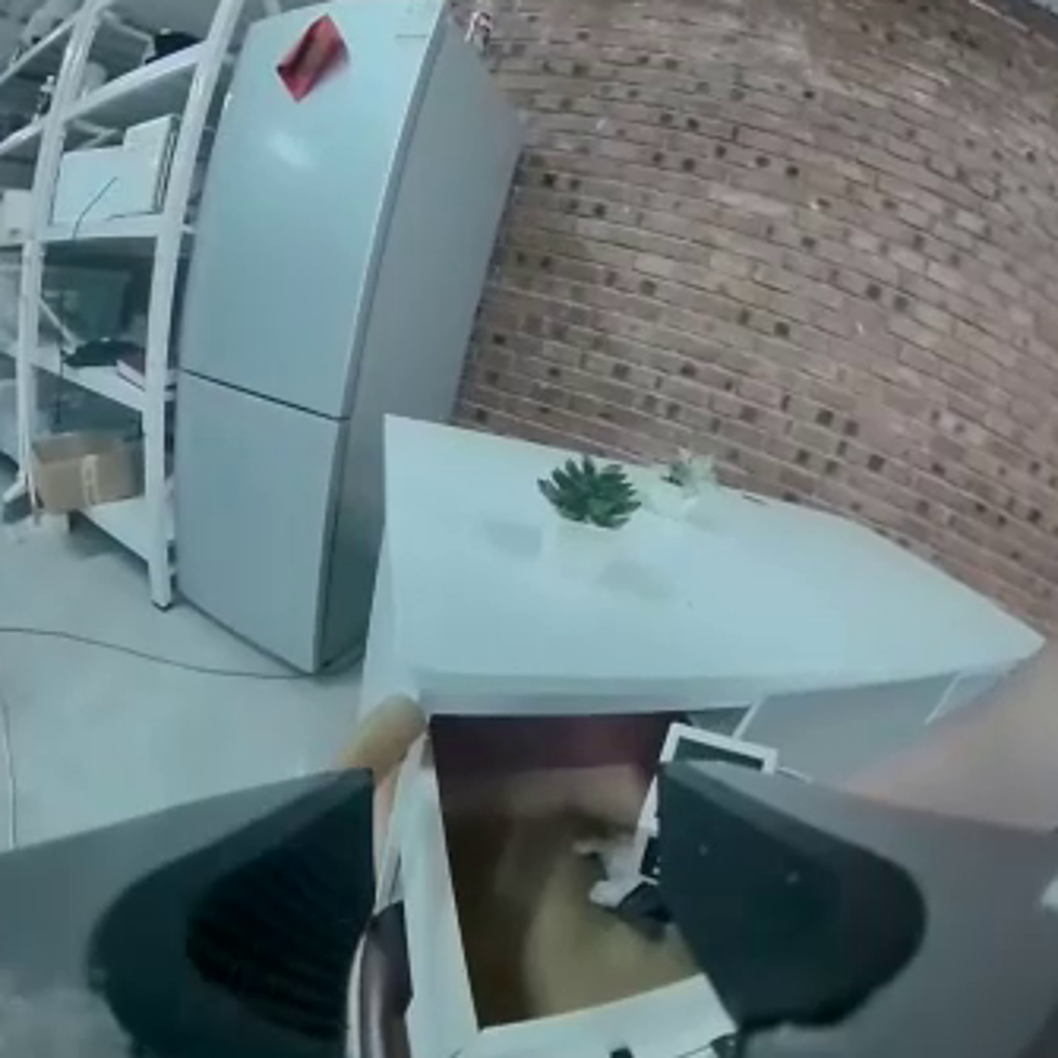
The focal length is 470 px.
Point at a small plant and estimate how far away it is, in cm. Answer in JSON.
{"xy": [585, 494], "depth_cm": 32.7}
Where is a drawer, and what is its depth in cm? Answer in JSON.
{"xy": [538, 942], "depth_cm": 29.9}
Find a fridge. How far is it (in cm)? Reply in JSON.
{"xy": [317, 342], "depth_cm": 82.9}
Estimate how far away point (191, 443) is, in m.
1.013
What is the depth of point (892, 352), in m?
0.948
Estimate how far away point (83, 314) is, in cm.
148.8
